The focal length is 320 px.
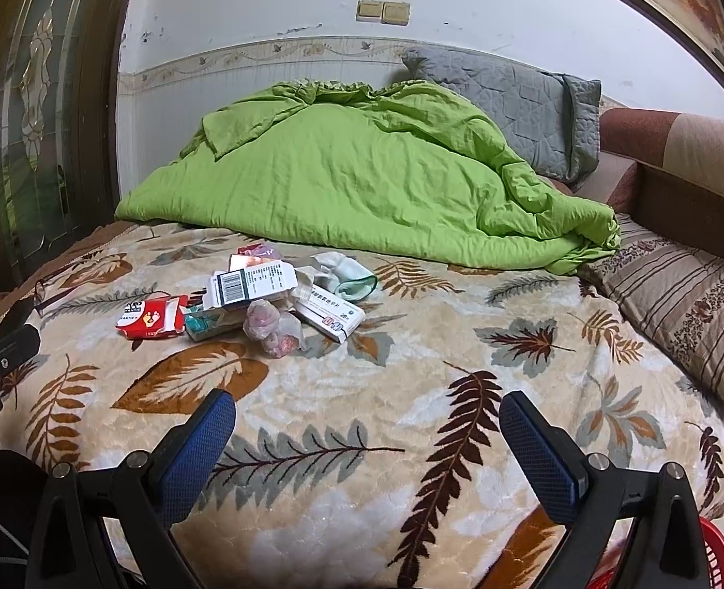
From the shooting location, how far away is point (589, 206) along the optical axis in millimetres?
532

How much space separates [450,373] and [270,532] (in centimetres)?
23.5

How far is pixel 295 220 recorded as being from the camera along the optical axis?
62.6 cm

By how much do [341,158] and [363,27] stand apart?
0.57 meters

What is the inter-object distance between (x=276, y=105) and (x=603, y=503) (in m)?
0.91

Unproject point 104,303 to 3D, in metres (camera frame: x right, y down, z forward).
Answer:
(-0.401, 0.012, 0.374)

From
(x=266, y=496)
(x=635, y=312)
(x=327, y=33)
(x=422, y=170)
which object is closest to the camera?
(x=266, y=496)

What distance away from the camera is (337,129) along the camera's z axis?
72.8 centimetres

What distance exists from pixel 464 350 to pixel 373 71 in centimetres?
92.4

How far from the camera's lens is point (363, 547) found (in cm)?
16.2

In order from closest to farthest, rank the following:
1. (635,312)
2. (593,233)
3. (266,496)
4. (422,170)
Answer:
(266,496), (635,312), (593,233), (422,170)

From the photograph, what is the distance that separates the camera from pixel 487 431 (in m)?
0.25

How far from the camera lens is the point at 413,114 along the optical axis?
29.84 inches

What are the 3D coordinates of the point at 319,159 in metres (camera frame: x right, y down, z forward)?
(-0.100, -0.312, 0.687)

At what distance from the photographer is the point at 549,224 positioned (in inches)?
23.35

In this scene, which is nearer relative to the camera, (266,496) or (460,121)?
(266,496)

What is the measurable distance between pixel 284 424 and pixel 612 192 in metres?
1.00

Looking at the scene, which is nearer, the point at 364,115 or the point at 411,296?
the point at 411,296

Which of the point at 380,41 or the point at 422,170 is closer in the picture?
the point at 422,170

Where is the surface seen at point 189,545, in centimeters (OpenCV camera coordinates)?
(-12.0, 17.1, 14.2)

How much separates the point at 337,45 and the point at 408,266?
2.668 ft

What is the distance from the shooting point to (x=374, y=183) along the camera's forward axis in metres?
0.68

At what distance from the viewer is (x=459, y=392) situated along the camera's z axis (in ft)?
0.97
